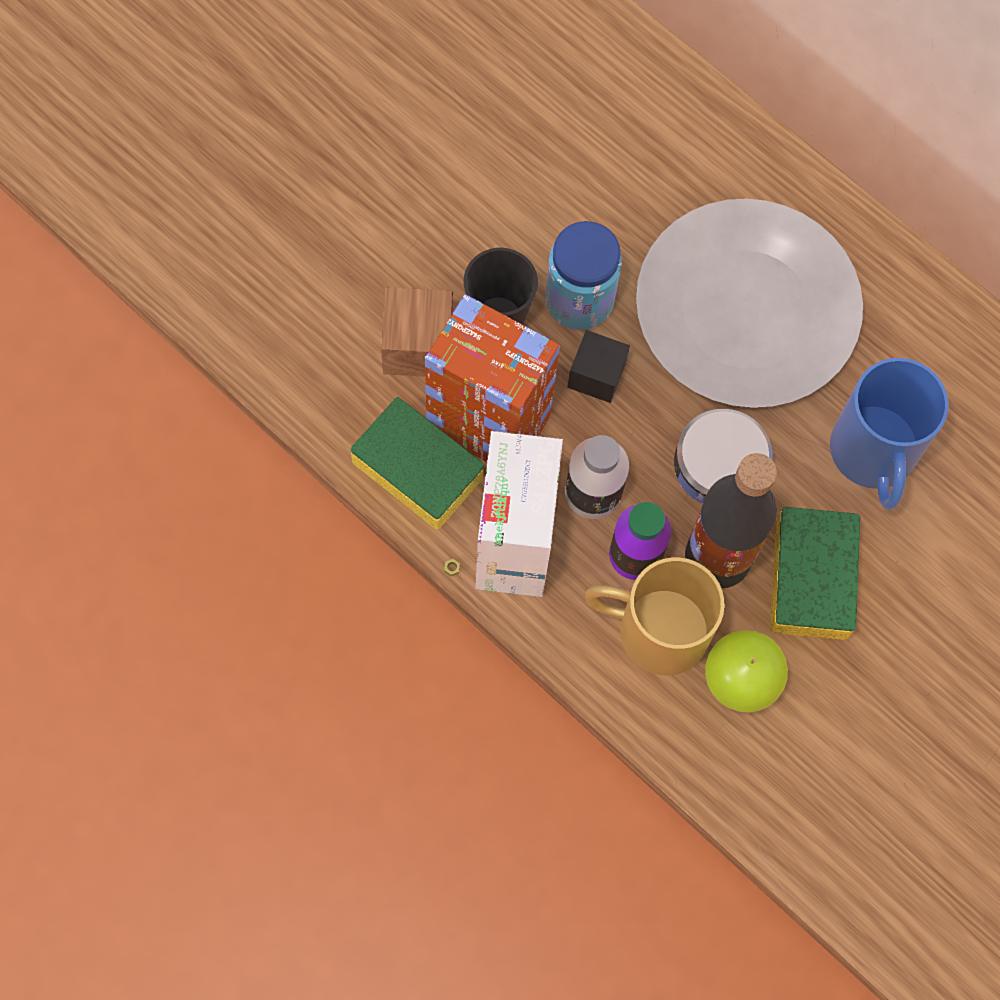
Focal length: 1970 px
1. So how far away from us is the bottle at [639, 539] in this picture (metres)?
1.66
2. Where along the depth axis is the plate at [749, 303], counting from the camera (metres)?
1.82
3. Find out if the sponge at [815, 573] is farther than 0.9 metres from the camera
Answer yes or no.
yes
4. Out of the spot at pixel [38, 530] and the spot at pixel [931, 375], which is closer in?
spot at pixel [931, 375]
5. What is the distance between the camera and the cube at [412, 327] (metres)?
1.74
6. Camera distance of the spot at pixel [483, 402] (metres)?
1.64
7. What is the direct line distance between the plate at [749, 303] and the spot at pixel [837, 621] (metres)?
0.32
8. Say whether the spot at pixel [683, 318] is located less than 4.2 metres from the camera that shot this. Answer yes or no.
yes
